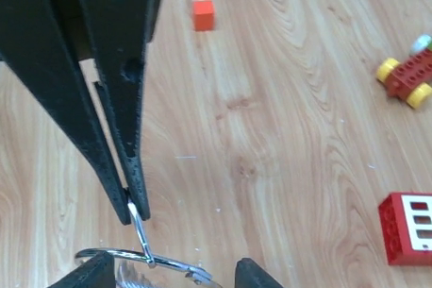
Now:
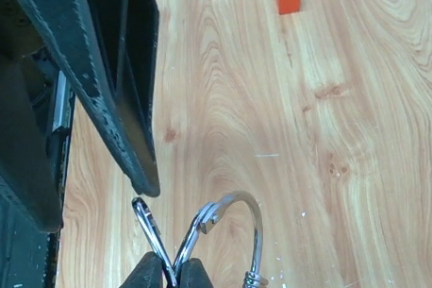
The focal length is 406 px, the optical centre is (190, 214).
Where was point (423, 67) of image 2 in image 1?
[314, 88]
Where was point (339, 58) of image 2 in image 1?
[246, 74]
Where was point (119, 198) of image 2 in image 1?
[43, 193]
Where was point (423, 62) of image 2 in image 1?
[314, 84]
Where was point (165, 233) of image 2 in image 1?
[91, 227]
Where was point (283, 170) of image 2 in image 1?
[200, 171]
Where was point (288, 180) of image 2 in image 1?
[204, 180]
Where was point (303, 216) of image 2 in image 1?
[218, 212]
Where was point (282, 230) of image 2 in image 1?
[200, 224]
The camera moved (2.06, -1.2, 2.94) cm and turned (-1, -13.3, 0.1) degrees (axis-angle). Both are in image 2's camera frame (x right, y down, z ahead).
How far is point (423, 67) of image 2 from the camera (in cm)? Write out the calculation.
Match in image 1: (314, 88)
Lens distortion: small
Corrected for the turn = (314, 88) rotated by (1, 13.3, -0.1) degrees = (428, 66)
Shift in x = 428 - 423 = 5 px, too small to triangulate
Depth by eye: about 40.2 cm
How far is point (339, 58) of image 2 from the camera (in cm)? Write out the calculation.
Match in image 1: (246, 74)
Lens distortion: small
Corrected for the turn = (246, 74) rotated by (1, 13.3, -0.1) degrees = (348, 57)
Shift in x = 348 - 339 = 9 px, too small to triangulate
Depth by eye: about 42.8 cm
